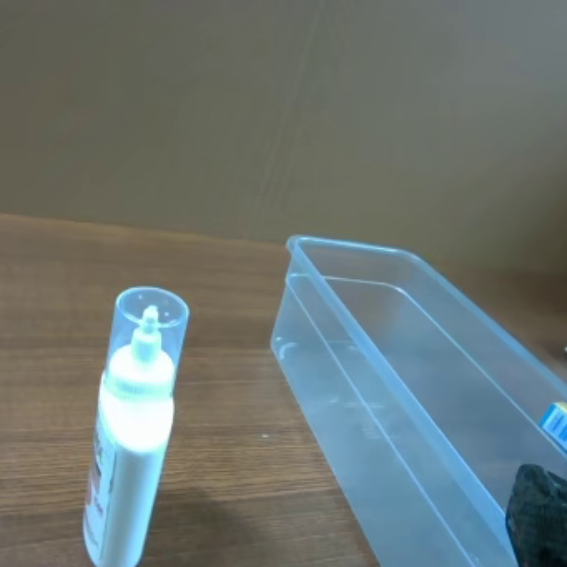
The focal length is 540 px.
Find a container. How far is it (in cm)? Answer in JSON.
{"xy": [453, 389], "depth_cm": 42.9}
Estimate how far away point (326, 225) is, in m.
0.695
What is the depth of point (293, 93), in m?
0.587
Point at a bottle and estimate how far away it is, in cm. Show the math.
Location: (135, 413)
Opposite edges: (95, 426), (168, 437)
Size in pixels = √((168 − 95)² + (437 − 426)²) = 74 px
Actual size ≈ 3.0 cm
Distance = focal length × actual size ÷ size in pixels = 540 × 3.0 ÷ 74 = 21.9 cm
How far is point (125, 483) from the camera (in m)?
0.224
